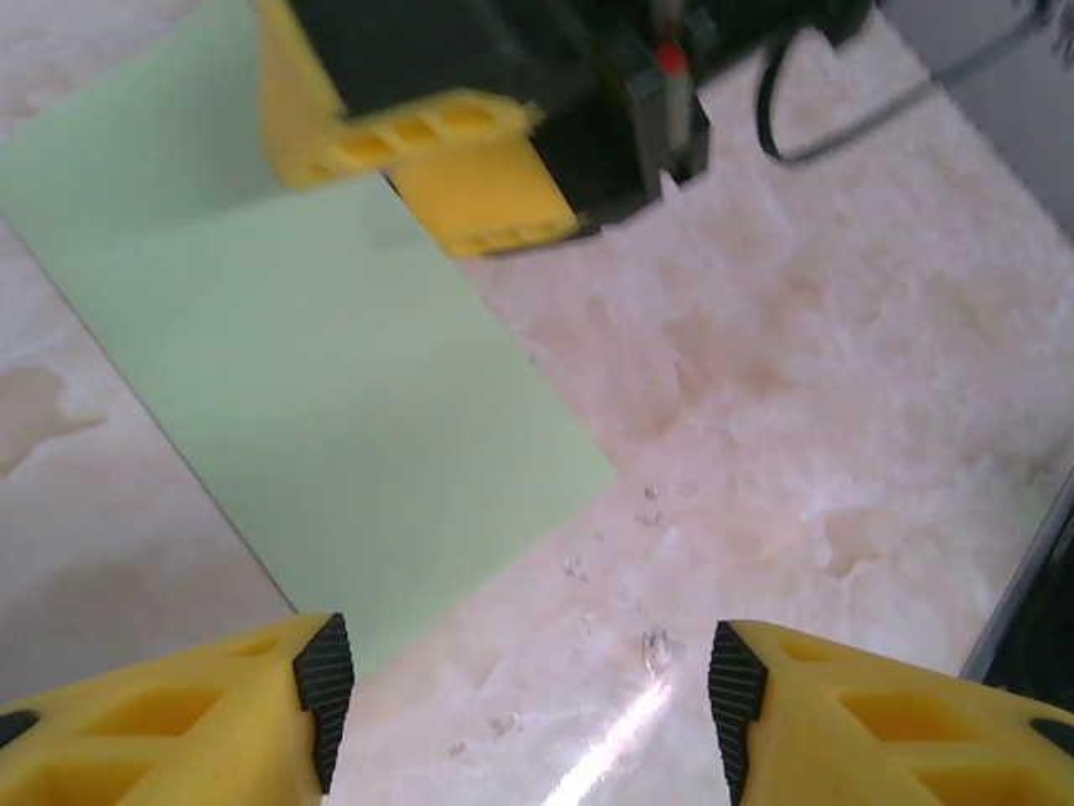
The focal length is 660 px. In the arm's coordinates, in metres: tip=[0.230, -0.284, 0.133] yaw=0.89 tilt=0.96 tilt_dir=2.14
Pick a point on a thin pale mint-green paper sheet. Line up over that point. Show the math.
Thin pale mint-green paper sheet: at (136, 214)
Where the gripper would land: (361, 681)
Gap right in the image ~ -0.090 m
Gap up in the image ~ 0.136 m
Image right, in the arm's axes = (cos(yaw), sin(yaw)) = (cos(0.89), sin(0.89)) = (0.629, 0.777)
Image up, in the arm's axes = (-sin(yaw), cos(yaw)) = (-0.777, 0.629)
Move = gap right * image right + gap up * image up = -0.090 * (0.629, 0.777) + 0.136 * (-0.777, 0.629) = (-0.162, 0.016) m
New position = tip + move = (0.230, -0.284) + (-0.162, 0.016) = (0.068, -0.268) m
Distance to move = sqrt((-0.162)**2 + 0.016**2) = 0.163 m
Lined up already (within 0.02 m)? 0.163 >= 0.02, so no
